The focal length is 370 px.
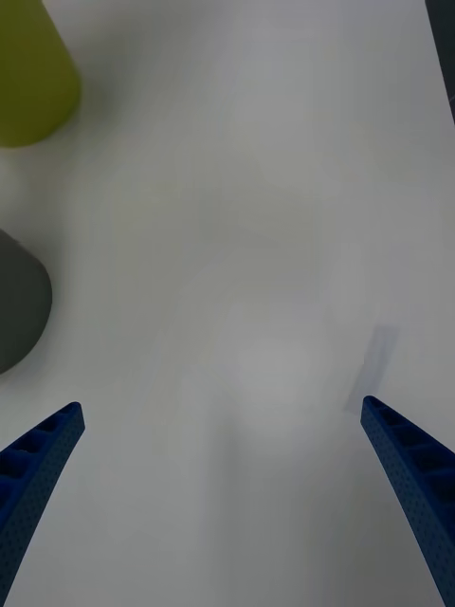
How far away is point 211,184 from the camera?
0.414 m

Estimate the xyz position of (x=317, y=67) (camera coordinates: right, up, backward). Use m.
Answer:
(0.107, 0.278, -0.432)

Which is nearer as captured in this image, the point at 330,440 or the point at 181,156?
the point at 330,440

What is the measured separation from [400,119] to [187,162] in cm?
23.7

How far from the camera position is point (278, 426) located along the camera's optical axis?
32.3cm

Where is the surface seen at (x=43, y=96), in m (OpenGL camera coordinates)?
(-0.219, 0.251, -0.442)

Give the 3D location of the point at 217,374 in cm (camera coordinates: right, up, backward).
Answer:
(-0.8, -6.4, -34.8)

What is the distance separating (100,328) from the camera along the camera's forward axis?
388 millimetres

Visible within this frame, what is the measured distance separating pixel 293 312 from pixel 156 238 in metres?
0.169

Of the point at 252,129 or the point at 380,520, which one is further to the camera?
the point at 252,129

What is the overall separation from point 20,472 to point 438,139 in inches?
17.52

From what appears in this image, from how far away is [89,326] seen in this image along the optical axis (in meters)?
0.393

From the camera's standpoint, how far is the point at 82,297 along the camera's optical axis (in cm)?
40.5

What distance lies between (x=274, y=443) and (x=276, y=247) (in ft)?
0.611

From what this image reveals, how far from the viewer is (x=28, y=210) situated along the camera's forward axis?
45.6cm

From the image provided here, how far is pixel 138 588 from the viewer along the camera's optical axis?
0.992ft

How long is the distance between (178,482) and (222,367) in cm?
10.7

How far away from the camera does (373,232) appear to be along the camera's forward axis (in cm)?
36.1

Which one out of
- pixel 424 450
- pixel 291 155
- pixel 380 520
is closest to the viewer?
pixel 424 450

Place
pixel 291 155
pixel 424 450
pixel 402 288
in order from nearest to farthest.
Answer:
pixel 424 450 < pixel 402 288 < pixel 291 155

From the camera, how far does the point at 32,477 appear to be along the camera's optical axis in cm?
11.4

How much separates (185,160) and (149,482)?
1.119ft
